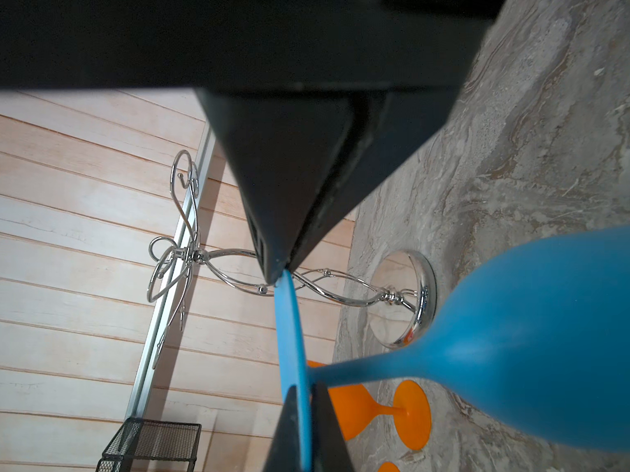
In this image, the depth of the point at (485, 131) is roughly 37 cm.
Between the point at (336, 440) and the point at (221, 201), the more distant from the lens is the point at (221, 201).
The depth of the point at (238, 236) is 63 cm.
The 3D distance between the point at (24, 271) and the point at (328, 380) comes to 69 cm.
From the lens, the point at (24, 271) is about 50 cm away.
From the camera's viewpoint, the farther of the point at (226, 361) and the point at (328, 380) is the point at (226, 361).
